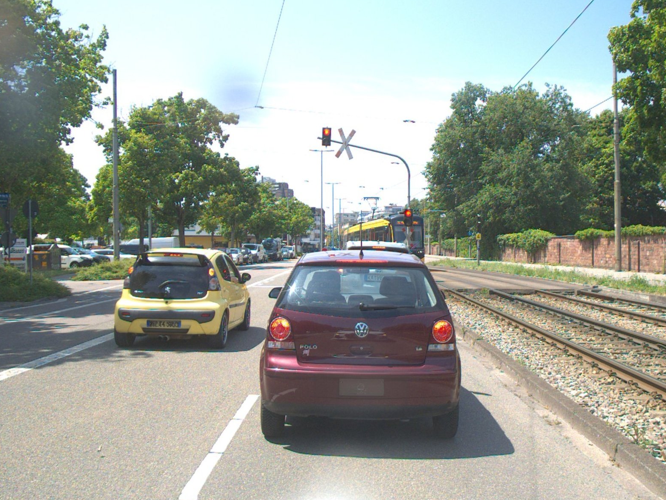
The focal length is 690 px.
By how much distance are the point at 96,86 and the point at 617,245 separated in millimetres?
26458

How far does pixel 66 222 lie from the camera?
76.9 meters

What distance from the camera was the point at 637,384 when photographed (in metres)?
7.76

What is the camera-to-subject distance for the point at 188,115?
165 ft

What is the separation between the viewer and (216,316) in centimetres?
985

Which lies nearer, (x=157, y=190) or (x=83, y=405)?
(x=83, y=405)

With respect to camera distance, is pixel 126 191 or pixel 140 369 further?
pixel 126 191

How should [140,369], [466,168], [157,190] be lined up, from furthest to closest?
[466,168] → [157,190] → [140,369]

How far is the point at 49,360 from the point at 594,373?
23.0 feet

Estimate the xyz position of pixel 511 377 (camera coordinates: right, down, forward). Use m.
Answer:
(2.22, 1.51, 8.48)

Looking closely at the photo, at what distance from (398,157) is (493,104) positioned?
43.5 m

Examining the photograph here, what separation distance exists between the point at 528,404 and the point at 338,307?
103 inches

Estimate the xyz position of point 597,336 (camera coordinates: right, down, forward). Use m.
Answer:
(4.78, 1.48, 12.25)

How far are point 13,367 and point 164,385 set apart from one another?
2.35 meters

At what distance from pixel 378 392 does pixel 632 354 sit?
259 inches

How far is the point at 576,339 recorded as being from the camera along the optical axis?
1176 centimetres

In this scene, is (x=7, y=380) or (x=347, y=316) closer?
(x=347, y=316)

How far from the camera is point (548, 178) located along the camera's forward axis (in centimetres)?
6632

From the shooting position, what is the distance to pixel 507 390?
763 centimetres

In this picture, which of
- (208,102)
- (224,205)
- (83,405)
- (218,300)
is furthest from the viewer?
(224,205)

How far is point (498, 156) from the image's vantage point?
66.2 m

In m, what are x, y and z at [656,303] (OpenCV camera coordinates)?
(8.51, 1.34, 17.80)

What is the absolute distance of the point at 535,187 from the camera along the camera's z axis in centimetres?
6563
